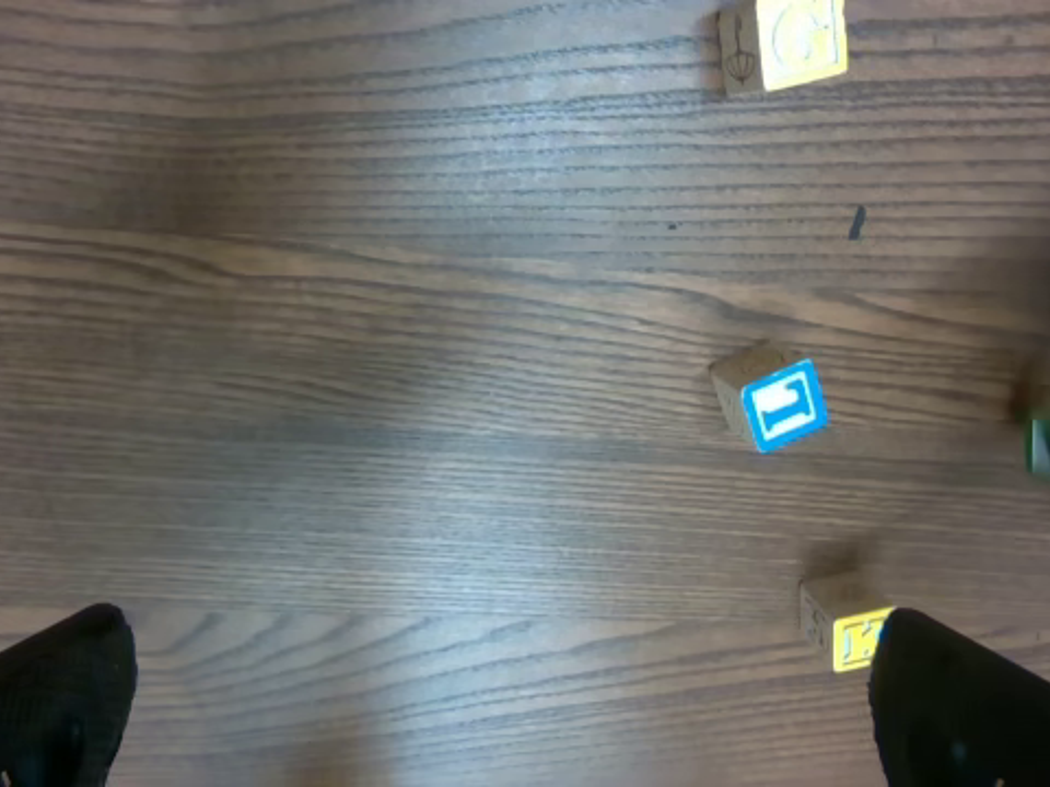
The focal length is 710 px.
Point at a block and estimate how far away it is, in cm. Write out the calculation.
Position in the image: (784, 44)
Edges: (720, 49), (845, 39)
Span in the image = sqrt((845 - 720)^2 + (49 - 39)^2) = 125 px
Actual span ≈ 4.1 cm
Depth = focal length * actual span / span in the image = 710 * 4.1 / 125 = 23.3 cm
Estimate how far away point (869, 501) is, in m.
0.331
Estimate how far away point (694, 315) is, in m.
0.291
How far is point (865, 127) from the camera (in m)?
0.275
